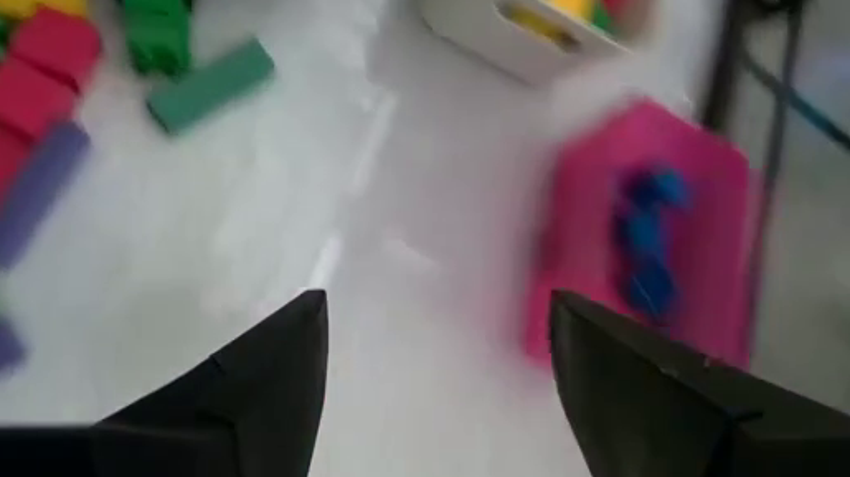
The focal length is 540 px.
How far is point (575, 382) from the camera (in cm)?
9.1
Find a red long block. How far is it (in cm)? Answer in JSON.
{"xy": [22, 98], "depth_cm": 24.6}
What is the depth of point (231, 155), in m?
0.309
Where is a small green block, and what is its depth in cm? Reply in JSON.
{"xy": [223, 80], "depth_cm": 29.7}
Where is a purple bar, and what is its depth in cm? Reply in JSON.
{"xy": [0, 241], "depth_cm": 23.9}
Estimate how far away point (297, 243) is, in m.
0.316
